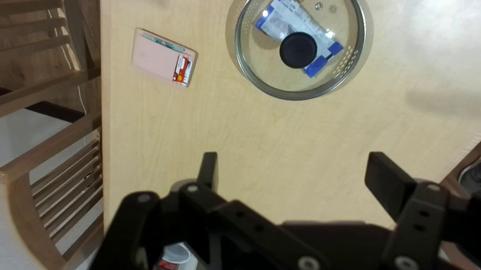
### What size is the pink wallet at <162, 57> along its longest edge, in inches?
4.6

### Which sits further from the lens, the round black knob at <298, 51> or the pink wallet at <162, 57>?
pink wallet

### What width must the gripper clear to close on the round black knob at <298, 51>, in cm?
5.3

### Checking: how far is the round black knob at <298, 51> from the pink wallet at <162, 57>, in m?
0.254

